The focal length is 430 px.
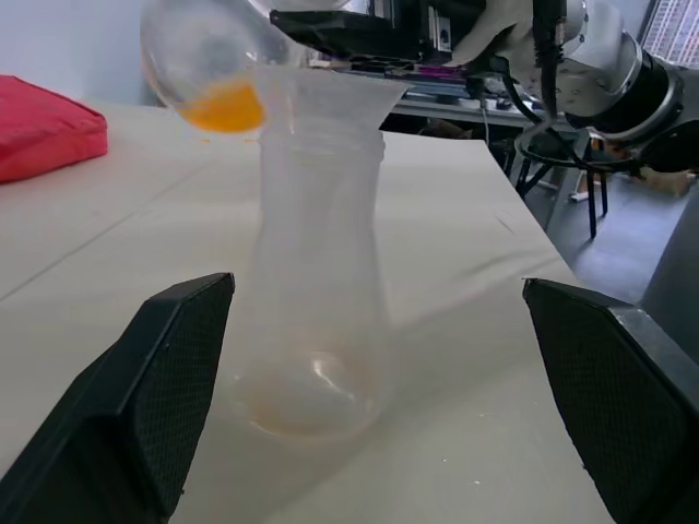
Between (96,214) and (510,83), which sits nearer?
(510,83)

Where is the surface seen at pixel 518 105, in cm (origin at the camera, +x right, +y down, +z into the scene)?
(12.0, -11.3, 30.5)

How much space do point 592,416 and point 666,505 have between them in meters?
0.015

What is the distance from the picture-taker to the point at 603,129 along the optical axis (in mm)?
323

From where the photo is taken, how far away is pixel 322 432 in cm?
20.3

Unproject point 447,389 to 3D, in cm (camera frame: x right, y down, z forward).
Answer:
(5.3, 6.8, 23.4)

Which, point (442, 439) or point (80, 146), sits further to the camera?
point (80, 146)

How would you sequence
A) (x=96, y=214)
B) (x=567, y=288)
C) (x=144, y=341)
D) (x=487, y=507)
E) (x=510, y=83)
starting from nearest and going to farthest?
(x=144, y=341)
(x=567, y=288)
(x=487, y=507)
(x=510, y=83)
(x=96, y=214)

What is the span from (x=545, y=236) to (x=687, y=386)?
0.421 m

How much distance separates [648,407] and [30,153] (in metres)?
0.560

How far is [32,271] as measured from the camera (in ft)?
1.002

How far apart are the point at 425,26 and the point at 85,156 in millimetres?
466

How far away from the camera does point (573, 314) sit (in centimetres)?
8.2

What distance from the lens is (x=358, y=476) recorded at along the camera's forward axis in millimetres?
185

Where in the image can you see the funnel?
(340, 92)

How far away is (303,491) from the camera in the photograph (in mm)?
176

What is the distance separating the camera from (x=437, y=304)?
309 mm

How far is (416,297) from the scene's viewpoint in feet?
1.030
